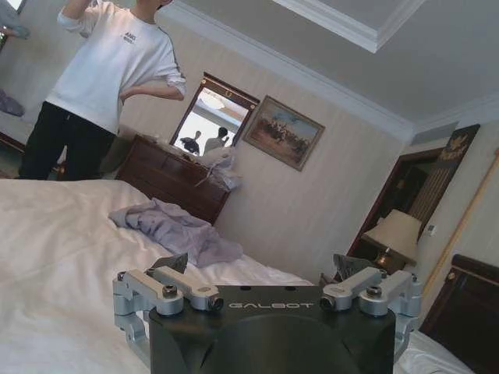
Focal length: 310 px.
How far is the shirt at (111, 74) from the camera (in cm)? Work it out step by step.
True size ≈ 59.1 cm
Opposite edges: (89, 120), (138, 19)
Size in pixels = sqrt((138 - 89)^2 + (120 - 19)^2) = 112 px
Depth = focal length * true size / size in pixels = 310 * 59.1 / 112 = 163.6 cm
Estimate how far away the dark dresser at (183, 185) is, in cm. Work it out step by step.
True size ≈ 111.6 cm
Opposite edges: (127, 158), (223, 204)
Size in pixels = sqrt((223 - 127)^2 + (204 - 158)^2) = 106 px
Depth = focal length * true size / size in pixels = 310 * 111.6 / 106 = 326.4 cm
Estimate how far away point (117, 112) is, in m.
1.58
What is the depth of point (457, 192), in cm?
230.0
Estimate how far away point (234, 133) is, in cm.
361.0
